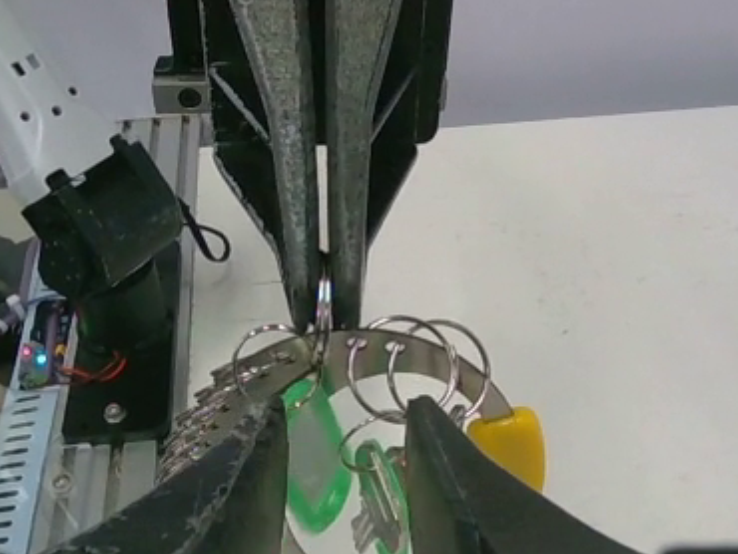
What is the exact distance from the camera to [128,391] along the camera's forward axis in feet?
1.701

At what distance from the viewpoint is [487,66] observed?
814mm

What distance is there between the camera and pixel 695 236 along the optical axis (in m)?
0.649

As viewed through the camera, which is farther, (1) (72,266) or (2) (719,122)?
(2) (719,122)

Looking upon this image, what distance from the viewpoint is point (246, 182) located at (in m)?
0.190

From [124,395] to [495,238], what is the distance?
320 mm

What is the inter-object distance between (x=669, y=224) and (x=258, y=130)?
54.9cm

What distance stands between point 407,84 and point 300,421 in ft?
0.296

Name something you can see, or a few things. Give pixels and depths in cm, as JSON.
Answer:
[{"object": "white worktop", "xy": [711, 295], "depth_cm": 59.4}, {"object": "green-tagged silver key", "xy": [308, 445], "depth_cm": 16.0}]

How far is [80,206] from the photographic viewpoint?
17.77 inches

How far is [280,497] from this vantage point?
0.418 ft

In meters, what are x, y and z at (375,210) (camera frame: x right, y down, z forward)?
(0.002, -0.015, 0.182)

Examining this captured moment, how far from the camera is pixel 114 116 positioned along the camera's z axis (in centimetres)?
79.3

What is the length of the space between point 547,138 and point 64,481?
0.532 m

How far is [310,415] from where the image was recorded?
0.159 metres

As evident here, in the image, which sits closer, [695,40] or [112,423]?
[112,423]

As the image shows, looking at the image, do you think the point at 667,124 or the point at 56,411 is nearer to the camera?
the point at 56,411

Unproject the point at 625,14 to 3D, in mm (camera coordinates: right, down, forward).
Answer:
(256, -261, 793)
